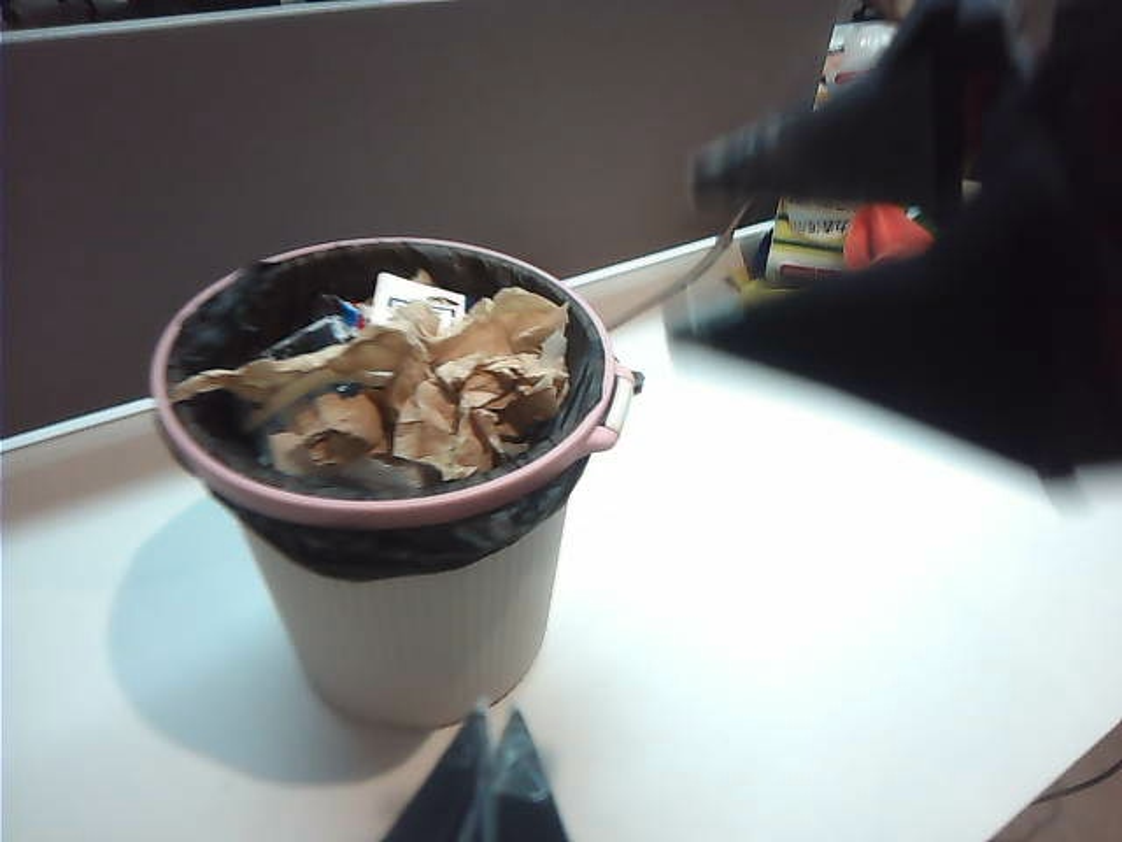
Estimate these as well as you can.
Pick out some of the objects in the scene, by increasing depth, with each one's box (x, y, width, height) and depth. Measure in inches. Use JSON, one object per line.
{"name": "crumpled brown paper", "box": [172, 288, 396, 193], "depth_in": 15.7}
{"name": "white trash bin", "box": [151, 239, 484, 489], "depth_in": 18.7}
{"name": "black trash bag", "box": [167, 240, 438, 341], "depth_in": 19.6}

